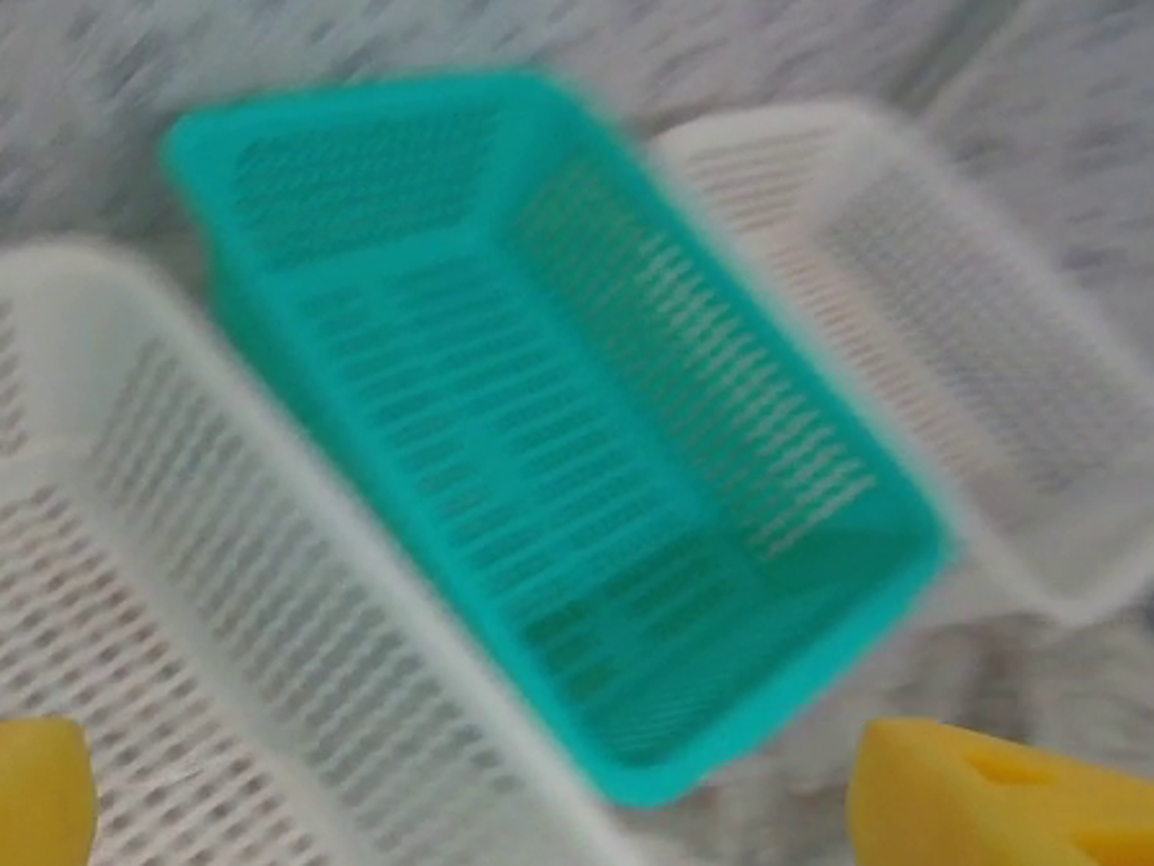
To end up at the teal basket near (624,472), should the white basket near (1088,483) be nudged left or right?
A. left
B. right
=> A
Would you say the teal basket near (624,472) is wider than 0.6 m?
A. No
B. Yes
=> A
